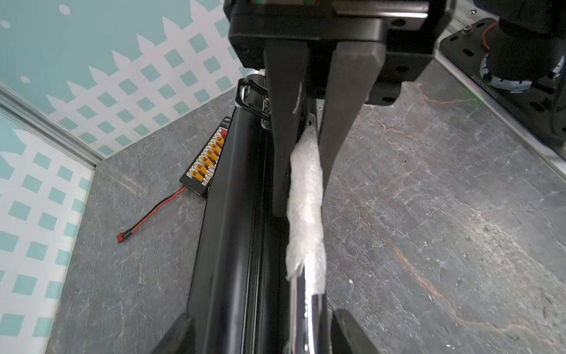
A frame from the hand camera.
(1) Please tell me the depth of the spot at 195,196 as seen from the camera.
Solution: 425 millimeters
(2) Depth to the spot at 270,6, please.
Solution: 120 millimeters
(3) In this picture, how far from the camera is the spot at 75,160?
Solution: 588 millimeters
